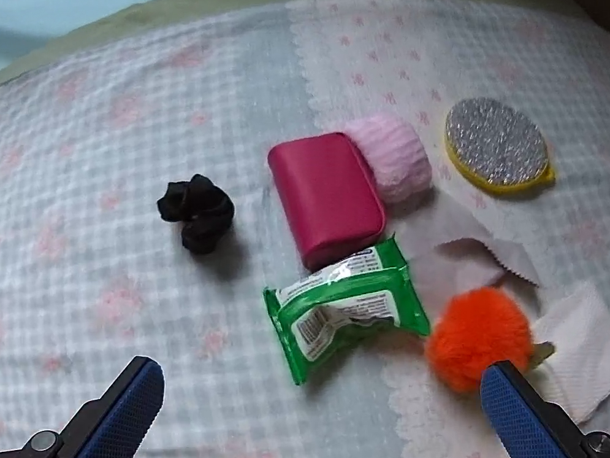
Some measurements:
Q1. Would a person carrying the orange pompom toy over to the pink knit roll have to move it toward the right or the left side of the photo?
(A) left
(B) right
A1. A

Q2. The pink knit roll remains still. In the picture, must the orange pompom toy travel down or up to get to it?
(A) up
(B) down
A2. A

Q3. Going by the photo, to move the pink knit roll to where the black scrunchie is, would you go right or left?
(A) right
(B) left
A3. B

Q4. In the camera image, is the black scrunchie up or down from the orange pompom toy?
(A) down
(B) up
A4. B

